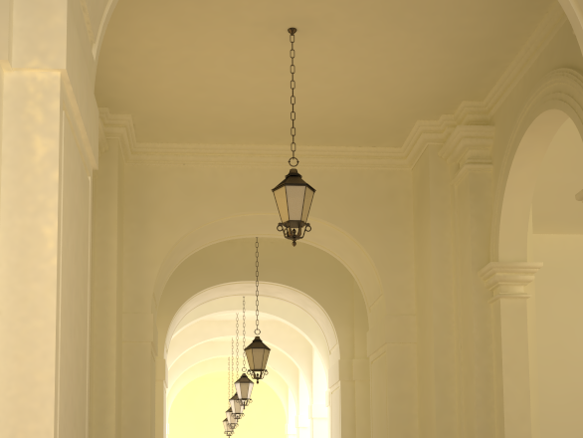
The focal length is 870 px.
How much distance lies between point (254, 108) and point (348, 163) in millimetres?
2103

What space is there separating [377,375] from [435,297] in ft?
6.71

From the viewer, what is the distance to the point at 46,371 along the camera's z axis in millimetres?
4412

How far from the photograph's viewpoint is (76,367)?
204 inches

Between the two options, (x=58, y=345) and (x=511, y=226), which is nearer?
(x=58, y=345)

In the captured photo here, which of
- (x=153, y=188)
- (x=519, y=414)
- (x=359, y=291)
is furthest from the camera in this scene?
(x=359, y=291)

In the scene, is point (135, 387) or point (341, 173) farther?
point (341, 173)

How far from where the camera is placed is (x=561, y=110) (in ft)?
33.9

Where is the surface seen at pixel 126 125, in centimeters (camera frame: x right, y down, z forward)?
(-234, -129, 1279)

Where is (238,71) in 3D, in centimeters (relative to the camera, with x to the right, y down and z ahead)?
(-68, -182, 1160)

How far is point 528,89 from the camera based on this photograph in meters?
11.2

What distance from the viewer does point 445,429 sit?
12.0 meters

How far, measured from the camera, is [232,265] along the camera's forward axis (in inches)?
712

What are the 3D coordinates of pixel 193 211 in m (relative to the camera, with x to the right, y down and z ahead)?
(-1.51, -0.11, 13.64)

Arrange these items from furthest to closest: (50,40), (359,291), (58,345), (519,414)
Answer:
(359,291) → (519,414) → (50,40) → (58,345)

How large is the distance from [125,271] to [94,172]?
176 centimetres

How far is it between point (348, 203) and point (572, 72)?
4.82m

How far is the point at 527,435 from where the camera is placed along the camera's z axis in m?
11.0

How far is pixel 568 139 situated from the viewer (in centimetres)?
1420

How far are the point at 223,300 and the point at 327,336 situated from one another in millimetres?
5068

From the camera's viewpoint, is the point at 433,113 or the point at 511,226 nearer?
the point at 511,226

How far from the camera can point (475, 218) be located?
39.9 feet

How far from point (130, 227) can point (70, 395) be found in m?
8.69
